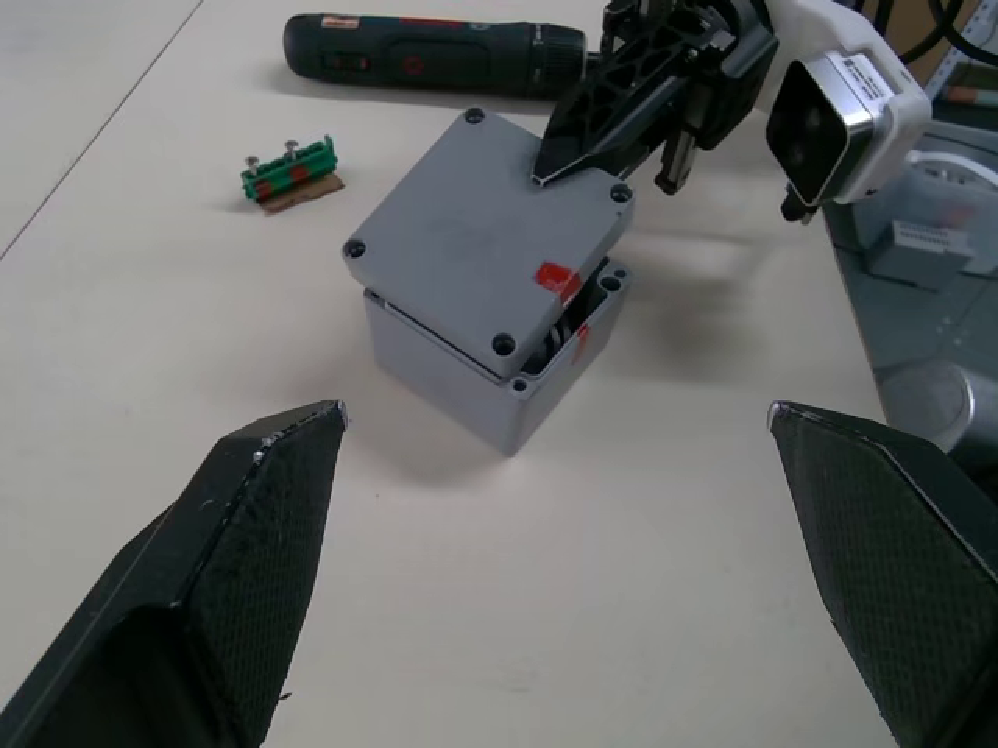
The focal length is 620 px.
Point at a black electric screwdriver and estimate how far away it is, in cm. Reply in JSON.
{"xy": [532, 61], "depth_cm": 34.3}
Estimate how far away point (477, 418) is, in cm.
22.4
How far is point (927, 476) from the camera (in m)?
0.07
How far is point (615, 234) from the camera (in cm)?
20.1
